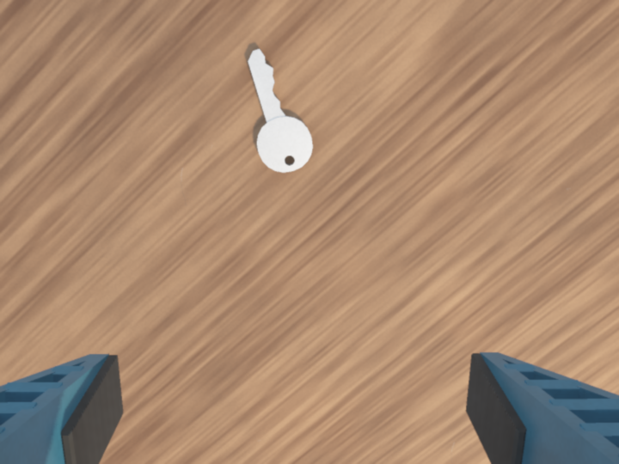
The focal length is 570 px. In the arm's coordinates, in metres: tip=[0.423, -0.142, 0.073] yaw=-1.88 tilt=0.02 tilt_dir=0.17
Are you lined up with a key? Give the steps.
Key: at (278, 125)
Spot straight below the gripper: (298, 229)
Error right in the picture ~ -0.008 m
Error up in the picture ~ 0.042 m
Picture right, in the arm's axes = (cos(yaw), sin(yaw)) = (cos(-1.88), sin(-1.88)) = (-0.304, -0.953)
Picture up, in the arm's axes = (-sin(yaw), cos(yaw)) = (0.953, -0.304)
Move = error right * picture right + error up * picture up = -0.008 * (-0.304, -0.953) + 0.042 * (0.953, -0.304) = (0.042, -0.005) m
Goal = tip + move = (0.423, -0.142) + (0.042, -0.005) = (0.465, -0.147) m
Distance to move = sqrt(0.042**2 + (-0.005)**2) = 0.042 m
Lined up (within 0.02 m)? 0.042 >= 0.02, so no
